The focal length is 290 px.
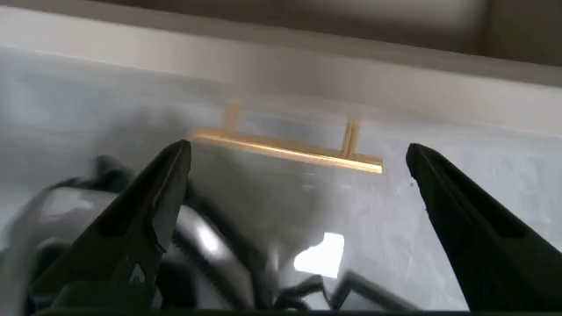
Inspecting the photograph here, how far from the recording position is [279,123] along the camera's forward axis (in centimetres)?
64.2

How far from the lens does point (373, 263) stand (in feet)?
2.11

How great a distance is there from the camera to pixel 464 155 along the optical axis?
0.61 m

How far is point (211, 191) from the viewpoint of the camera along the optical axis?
672 millimetres

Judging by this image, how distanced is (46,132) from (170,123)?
327 mm

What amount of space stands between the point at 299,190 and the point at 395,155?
0.22 meters

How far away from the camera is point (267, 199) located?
2.181ft

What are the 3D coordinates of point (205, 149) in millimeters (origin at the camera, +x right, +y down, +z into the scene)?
(-167, -17, 662)

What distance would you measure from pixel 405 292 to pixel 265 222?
0.35 metres

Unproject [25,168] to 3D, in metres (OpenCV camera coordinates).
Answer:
(-0.636, 0.028, 0.719)

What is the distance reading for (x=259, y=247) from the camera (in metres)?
0.68

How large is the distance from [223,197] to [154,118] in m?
0.24

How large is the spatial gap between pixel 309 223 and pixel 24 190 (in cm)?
71.9

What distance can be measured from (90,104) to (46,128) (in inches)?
5.20

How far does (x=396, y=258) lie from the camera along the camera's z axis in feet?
2.10

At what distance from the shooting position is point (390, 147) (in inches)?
24.60

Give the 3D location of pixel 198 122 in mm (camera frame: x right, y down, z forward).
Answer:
(-181, -79, 655)

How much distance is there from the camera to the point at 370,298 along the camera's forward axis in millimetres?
666
